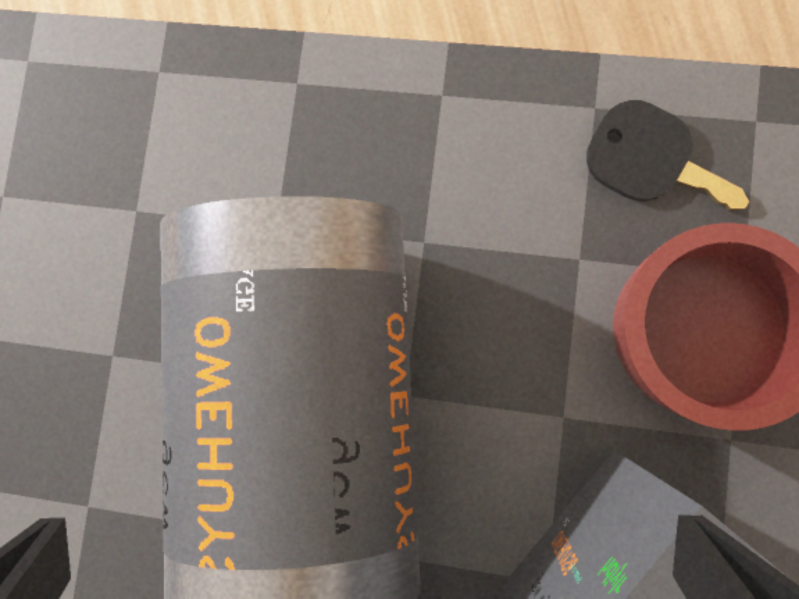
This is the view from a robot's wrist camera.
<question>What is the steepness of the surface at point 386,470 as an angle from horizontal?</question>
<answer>57 deg</answer>
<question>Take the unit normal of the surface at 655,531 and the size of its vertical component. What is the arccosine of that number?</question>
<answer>90 deg</answer>
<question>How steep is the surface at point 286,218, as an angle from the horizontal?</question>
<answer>16 deg</answer>
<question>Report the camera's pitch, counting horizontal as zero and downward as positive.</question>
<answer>83 deg</answer>
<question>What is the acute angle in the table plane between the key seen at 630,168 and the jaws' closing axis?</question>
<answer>31 deg</answer>
